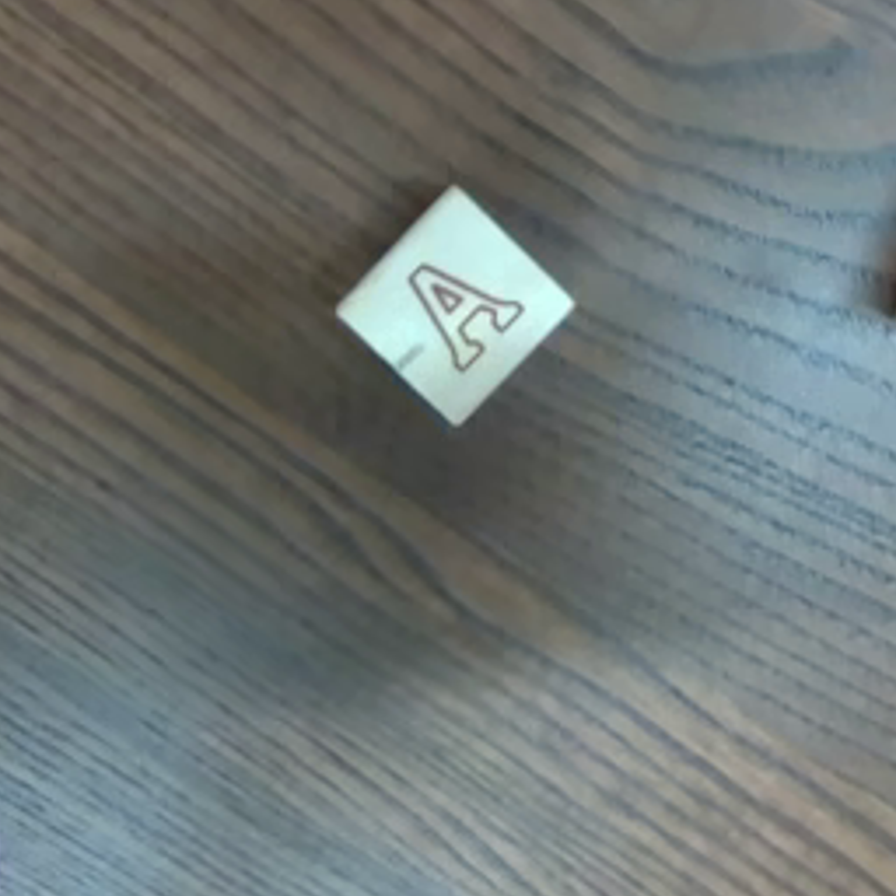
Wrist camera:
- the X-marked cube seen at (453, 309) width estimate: 29 mm
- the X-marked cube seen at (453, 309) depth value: 195 mm
